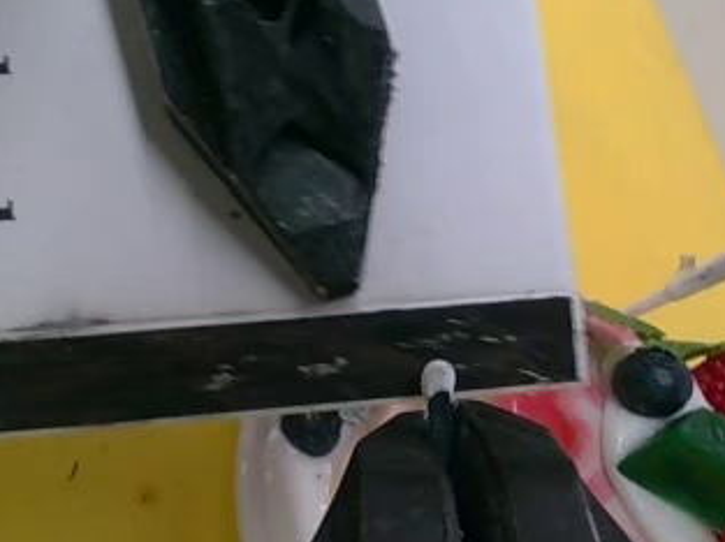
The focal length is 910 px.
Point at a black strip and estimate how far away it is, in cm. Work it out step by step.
Position in the image: (346, 357)
Edges: (232, 324), (240, 412)
Apparent size = √((240 - 232)² + (412 - 324)²) = 88 px
Real size ≈ 1.0 cm
Distance from the camera = focal length · real size / apparent size = 910 · 1.0 / 88 = 10.3 cm
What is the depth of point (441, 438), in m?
0.095
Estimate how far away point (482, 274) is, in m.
0.110
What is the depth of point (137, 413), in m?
0.108
